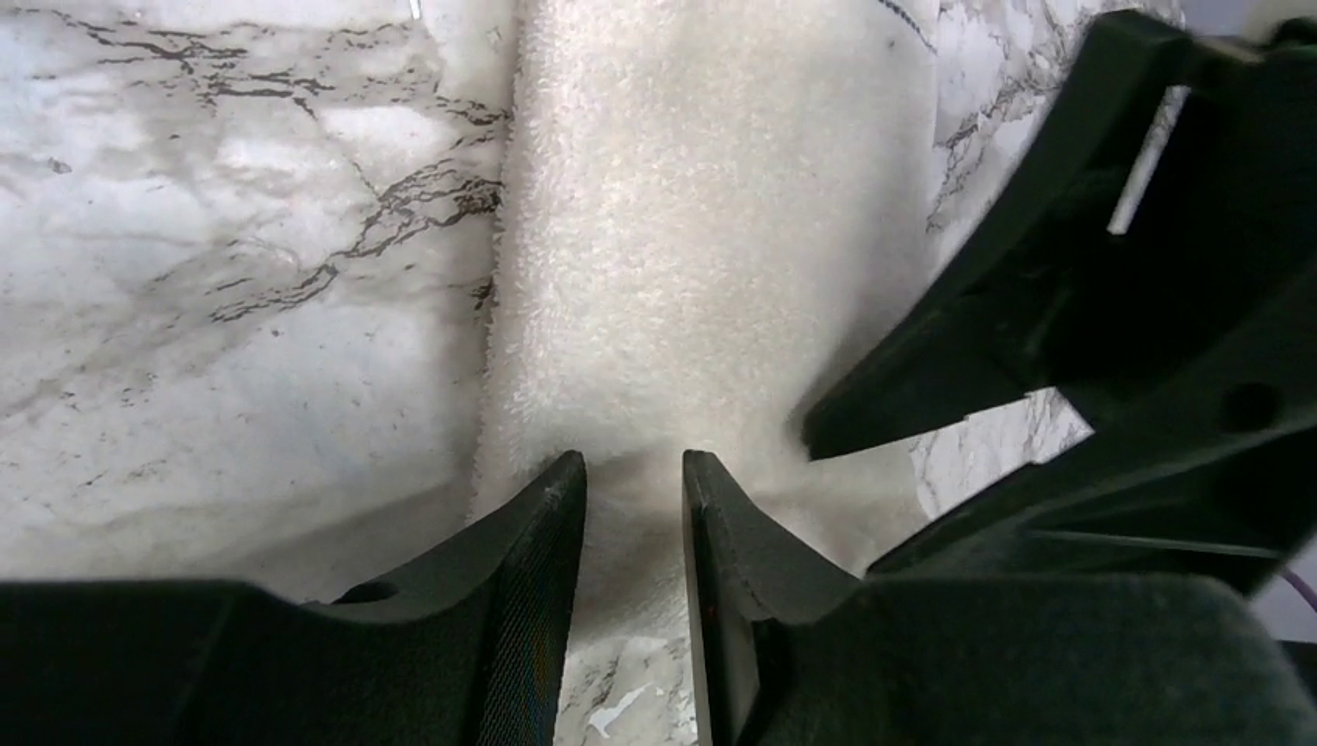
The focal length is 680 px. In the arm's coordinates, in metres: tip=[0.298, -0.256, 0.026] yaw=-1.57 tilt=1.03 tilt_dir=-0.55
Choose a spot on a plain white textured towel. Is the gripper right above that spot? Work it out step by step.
Plain white textured towel: at (715, 263)
Spot straight below the gripper: (614, 461)
Error right in the picture ≈ 0.029 m
Error up in the picture ≈ 0.046 m
Picture right, in the arm's axes = (cos(yaw), sin(yaw)) = (cos(-1.57), sin(-1.57)) = (0.001, -1.000)
Picture up, in the arm's axes = (-sin(yaw), cos(yaw)) = (1.000, 0.001)
Move = error right × picture right + error up × picture up = 0.029 × (0.001, -1.000) + 0.046 × (1.000, 0.001) = (0.046, -0.029) m
Goal = tip + move = (0.298, -0.256) + (0.046, -0.029) = (0.344, -0.285) m
Distance to move = √(0.046² + (-0.029)²) = 0.054 m
Lined up (within 0.02 m)? 0.054 ≥ 0.02, so no
